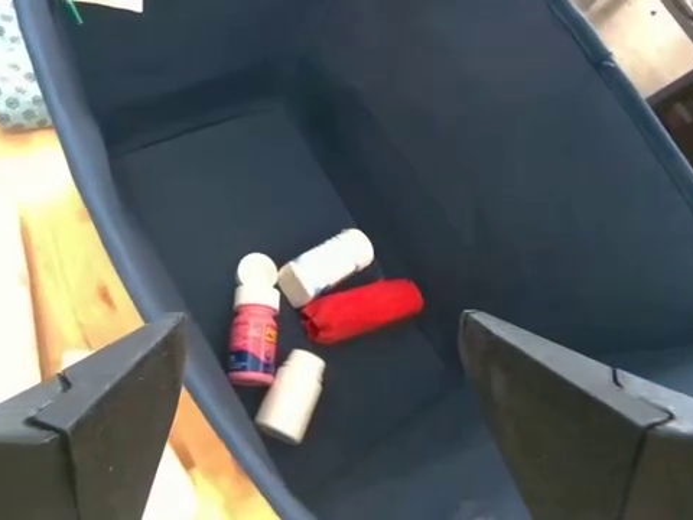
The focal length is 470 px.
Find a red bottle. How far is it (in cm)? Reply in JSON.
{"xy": [364, 311], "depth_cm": 41.4}
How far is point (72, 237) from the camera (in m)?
0.399
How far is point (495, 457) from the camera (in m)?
0.269
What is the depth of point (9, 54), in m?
0.404
